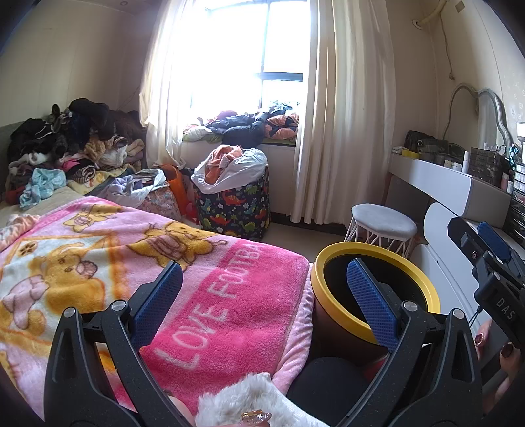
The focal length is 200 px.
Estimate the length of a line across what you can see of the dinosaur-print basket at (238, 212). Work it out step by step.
True size ~ 51.1 cm
Edge pixels: (197, 210), (269, 203)
Apparent size = sqrt((269 - 197)**2 + (210 - 203)**2) = 72 px
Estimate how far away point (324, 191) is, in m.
1.37
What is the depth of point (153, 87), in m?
1.47
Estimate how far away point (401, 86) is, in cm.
100.5
